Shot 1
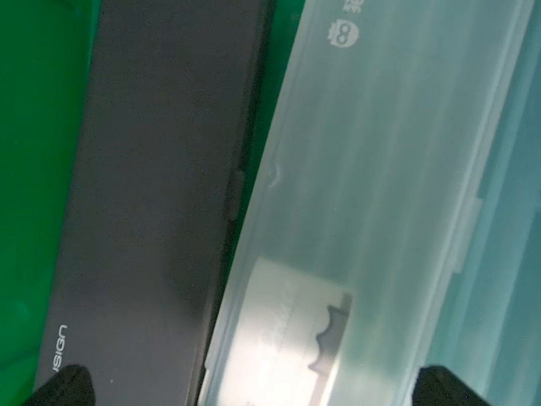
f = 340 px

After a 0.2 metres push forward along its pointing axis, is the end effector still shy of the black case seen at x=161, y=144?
No.
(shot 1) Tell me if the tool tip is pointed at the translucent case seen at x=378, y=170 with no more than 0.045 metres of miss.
No.
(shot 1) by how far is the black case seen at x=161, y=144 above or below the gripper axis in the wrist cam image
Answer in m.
A correction of 0.041 metres up.
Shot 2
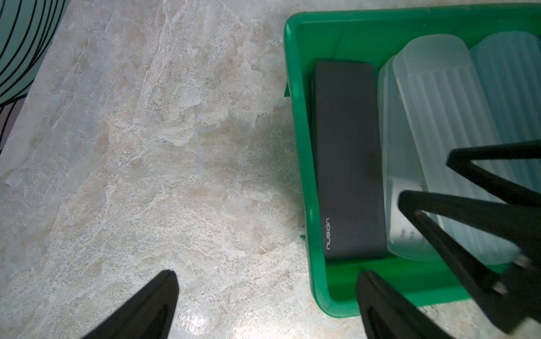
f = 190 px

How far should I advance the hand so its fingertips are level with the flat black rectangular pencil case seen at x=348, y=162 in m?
I'd say 0.116 metres.
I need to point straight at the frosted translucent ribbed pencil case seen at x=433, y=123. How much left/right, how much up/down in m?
About 0.174 metres to the right and 0.039 metres up.
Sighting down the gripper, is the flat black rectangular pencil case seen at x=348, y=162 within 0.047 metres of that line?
No.
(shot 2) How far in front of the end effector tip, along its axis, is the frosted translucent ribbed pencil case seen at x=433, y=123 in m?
0.136 metres or so.
